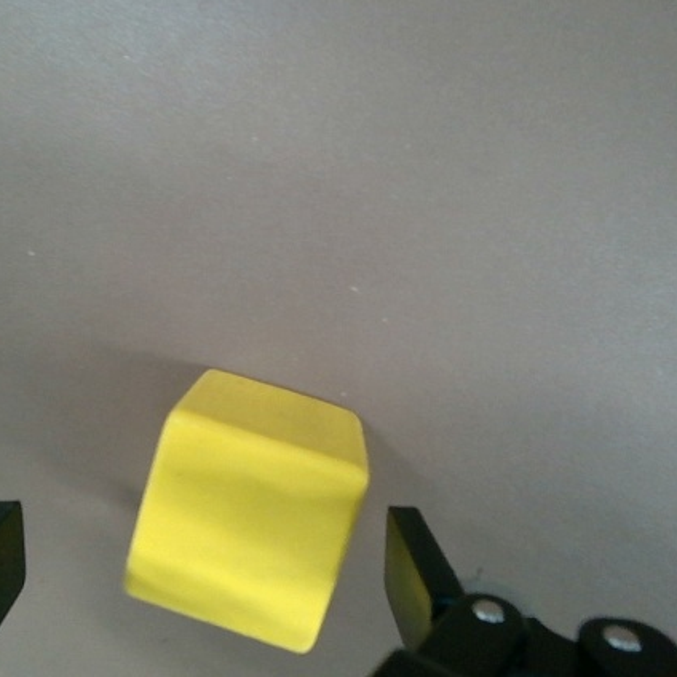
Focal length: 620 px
the yellow block at pixel x=248, y=526 side-to-side offset (cm; positive means right) = 1.0
the yellow block at pixel x=248, y=526 depth value (cm) = 14.1
